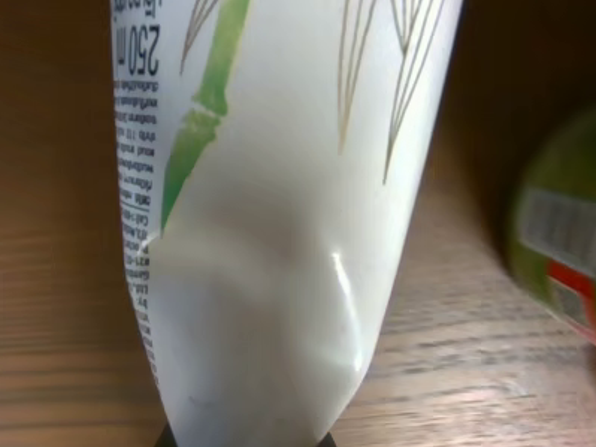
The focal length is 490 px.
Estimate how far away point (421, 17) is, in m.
0.062
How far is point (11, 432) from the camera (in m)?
0.168
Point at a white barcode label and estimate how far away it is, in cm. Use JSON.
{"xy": [565, 224], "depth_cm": 12.2}
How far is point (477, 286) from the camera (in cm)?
15.2
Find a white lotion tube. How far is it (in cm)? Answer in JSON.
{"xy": [280, 79], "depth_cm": 6.0}
